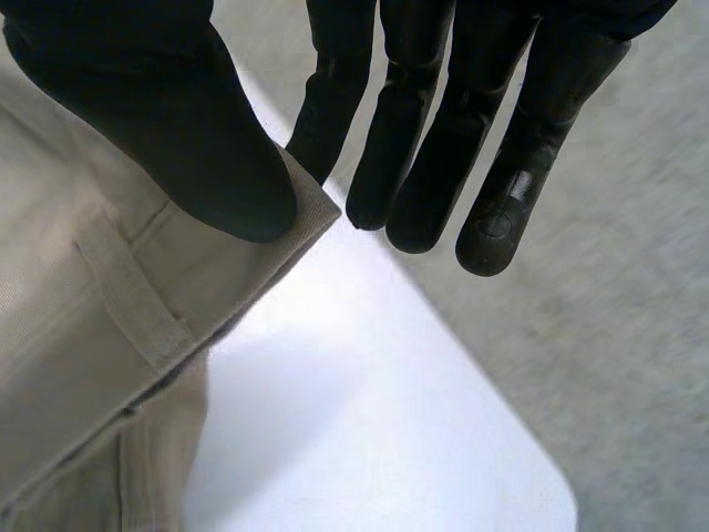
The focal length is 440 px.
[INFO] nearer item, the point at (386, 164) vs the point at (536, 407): the point at (386, 164)
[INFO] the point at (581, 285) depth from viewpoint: 0.628 meters
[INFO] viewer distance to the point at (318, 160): 0.151 meters
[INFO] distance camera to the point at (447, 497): 0.465 meters
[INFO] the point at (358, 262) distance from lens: 0.679 meters
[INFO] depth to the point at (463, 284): 0.713 meters
